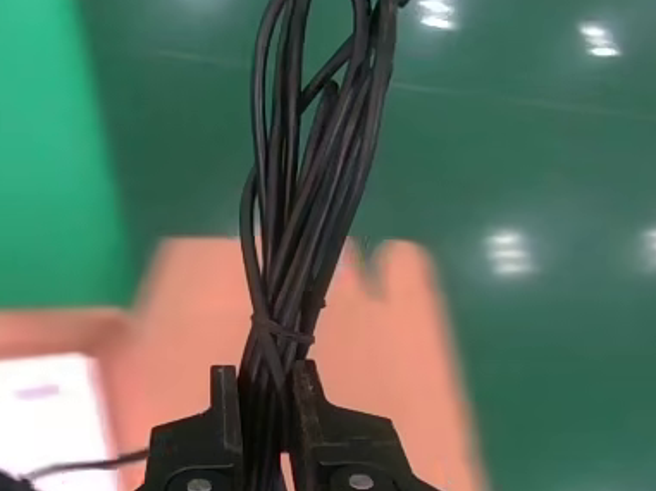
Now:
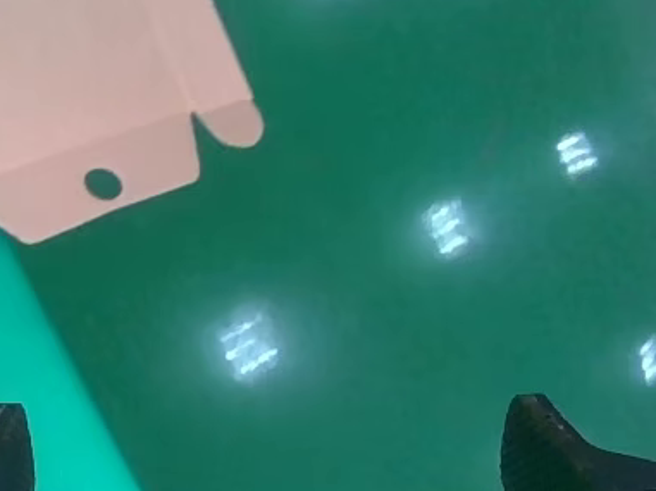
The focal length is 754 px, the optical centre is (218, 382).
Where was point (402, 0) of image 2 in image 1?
out of view
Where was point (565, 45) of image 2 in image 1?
out of view
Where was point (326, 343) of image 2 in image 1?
out of view
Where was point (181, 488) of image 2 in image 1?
out of view
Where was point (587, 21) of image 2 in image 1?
out of view
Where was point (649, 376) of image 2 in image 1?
out of view
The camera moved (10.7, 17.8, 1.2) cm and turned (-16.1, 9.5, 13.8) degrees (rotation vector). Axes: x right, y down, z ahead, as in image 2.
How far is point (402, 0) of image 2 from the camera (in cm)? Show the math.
Same point in image 1: out of view, so can't triangulate
Depth ≈ 65.3 cm
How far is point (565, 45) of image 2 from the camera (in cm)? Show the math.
Same point in image 1: out of view, so can't triangulate
Depth ≈ 73.0 cm
